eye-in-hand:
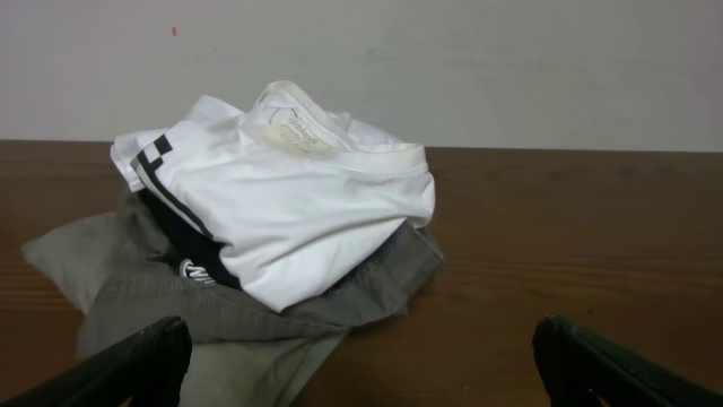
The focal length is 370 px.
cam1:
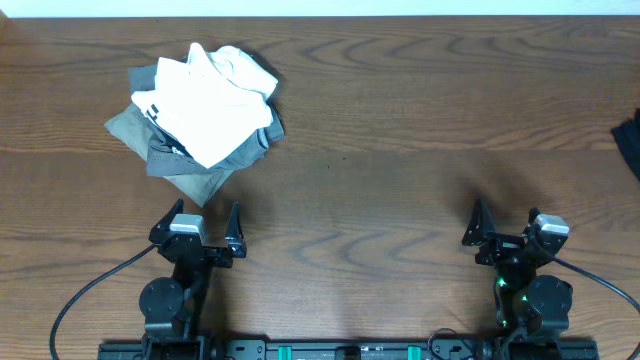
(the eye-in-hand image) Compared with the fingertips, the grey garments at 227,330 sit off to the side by 8.7 cm to the left.
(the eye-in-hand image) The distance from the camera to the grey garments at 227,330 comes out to 23.5 cm.
